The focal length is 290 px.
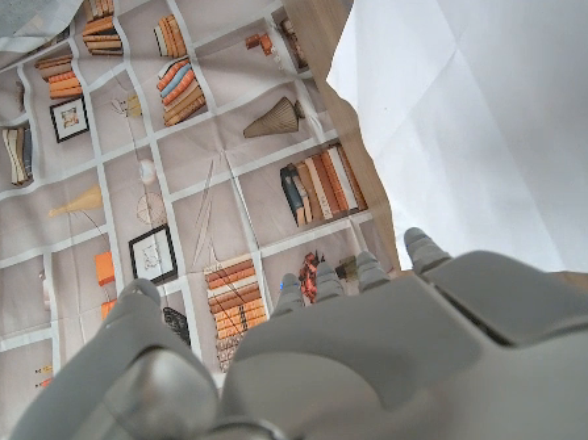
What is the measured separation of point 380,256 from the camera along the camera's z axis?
55.1 cm

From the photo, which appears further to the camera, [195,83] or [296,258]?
[195,83]

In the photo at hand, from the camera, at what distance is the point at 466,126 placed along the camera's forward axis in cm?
22.4

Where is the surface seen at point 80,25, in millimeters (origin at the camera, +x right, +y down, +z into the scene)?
(-578, -485, 761)

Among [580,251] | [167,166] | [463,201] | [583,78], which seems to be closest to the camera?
[583,78]

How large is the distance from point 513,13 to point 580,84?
0.158 feet

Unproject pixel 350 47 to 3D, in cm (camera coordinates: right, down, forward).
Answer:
(6.5, -18.6, 35.3)

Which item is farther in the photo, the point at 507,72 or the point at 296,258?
the point at 296,258

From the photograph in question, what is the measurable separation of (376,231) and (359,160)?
13.0 cm

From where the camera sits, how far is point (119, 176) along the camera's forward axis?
64.9 cm

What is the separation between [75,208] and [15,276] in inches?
7.62

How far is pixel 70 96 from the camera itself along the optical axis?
0.719 m

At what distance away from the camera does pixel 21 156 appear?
2.275ft

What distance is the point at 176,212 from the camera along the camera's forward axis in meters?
0.614

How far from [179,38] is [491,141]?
2.463ft

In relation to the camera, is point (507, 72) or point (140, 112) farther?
point (140, 112)

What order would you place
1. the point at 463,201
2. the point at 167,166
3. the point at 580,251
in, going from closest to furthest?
1. the point at 580,251
2. the point at 463,201
3. the point at 167,166

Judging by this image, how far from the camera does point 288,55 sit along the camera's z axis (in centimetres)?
66.7

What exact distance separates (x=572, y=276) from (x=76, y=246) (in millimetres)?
782

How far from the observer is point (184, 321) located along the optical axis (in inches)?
21.95

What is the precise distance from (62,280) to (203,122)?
0.446 meters

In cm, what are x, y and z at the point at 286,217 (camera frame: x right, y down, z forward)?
(-1.8, -0.5, 58.7)

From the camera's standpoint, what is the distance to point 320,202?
586 mm
